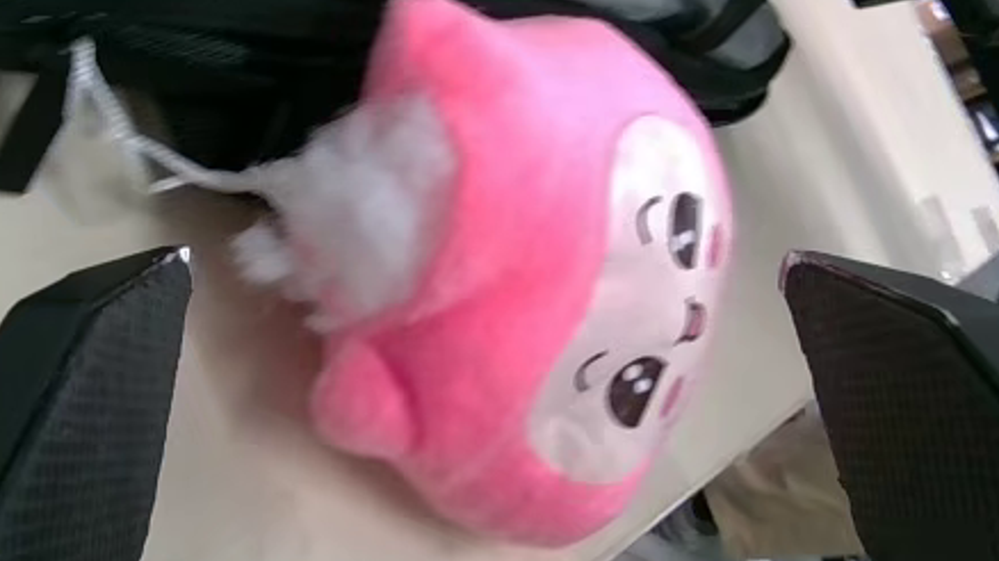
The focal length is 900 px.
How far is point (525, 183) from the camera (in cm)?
13.6
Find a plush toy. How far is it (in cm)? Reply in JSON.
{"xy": [532, 265], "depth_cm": 13.9}
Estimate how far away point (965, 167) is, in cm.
55.3
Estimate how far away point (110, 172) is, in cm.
14.4
